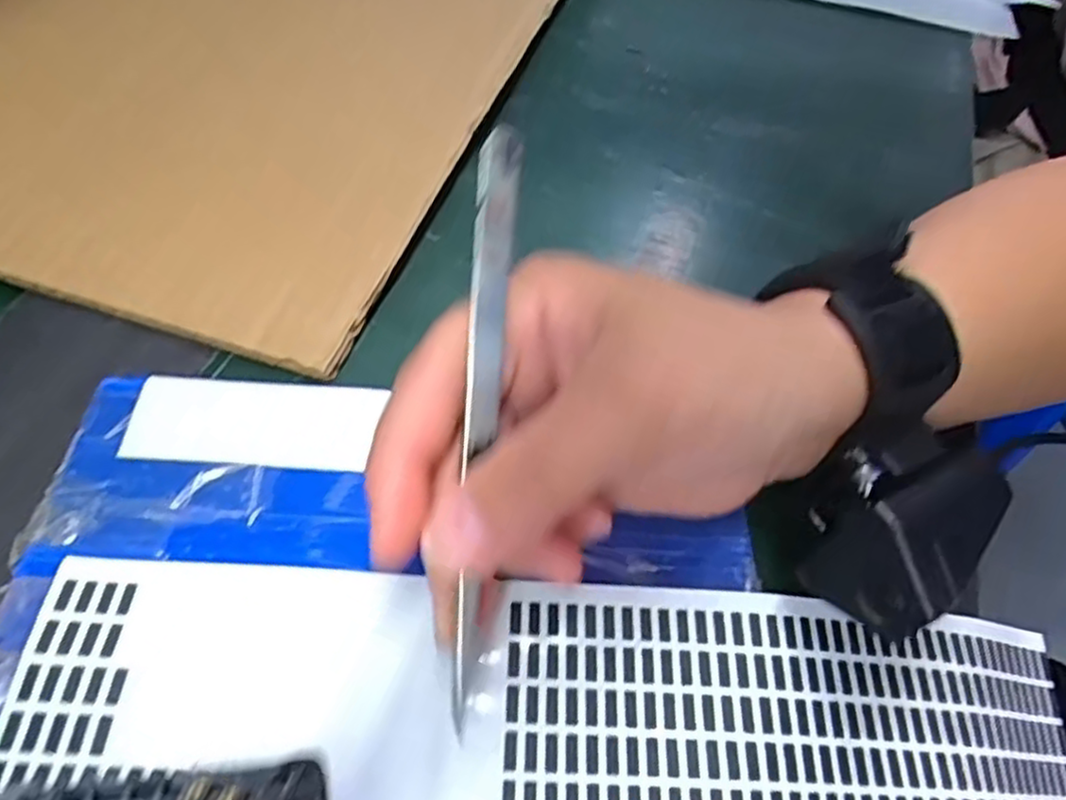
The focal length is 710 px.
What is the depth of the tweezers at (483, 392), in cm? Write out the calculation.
Opposite edges: (502, 123), (463, 728)
Real span parallel to the image plane ≈ 13.6 cm
Span in the image = √((502 - 463)² + (728 - 123)²) = 606 px
Distance = focal length · real span / span in the image = 710 · 13.6 / 606 = 15.9 cm
